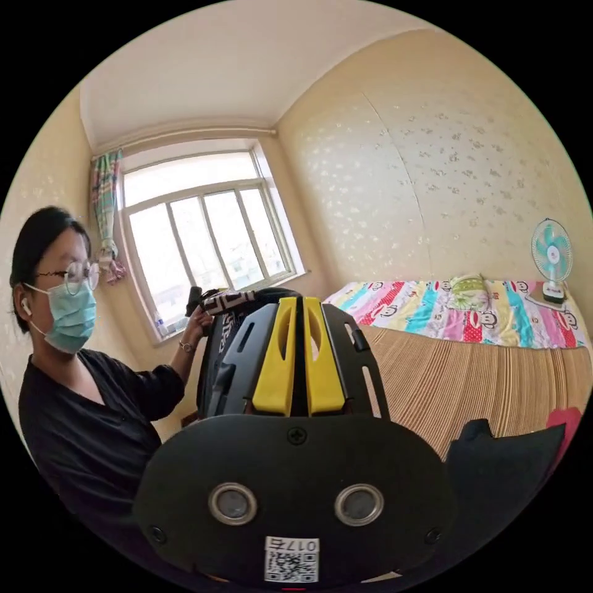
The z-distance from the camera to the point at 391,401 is 54 centimeters.
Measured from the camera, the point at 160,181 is 134 centimeters away.
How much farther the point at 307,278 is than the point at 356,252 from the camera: 35 centimeters.
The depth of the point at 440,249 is 111 centimeters.
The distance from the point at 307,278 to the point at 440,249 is 150 centimeters.
